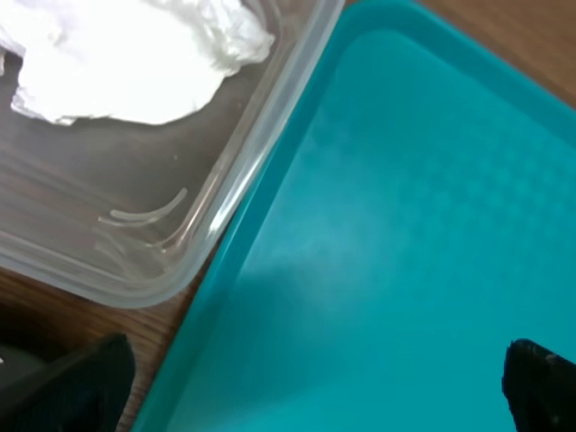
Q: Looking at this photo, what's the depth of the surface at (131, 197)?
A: 20.9 cm
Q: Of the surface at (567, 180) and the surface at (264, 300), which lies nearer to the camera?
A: The surface at (264, 300)
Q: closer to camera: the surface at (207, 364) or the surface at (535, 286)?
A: The surface at (207, 364)
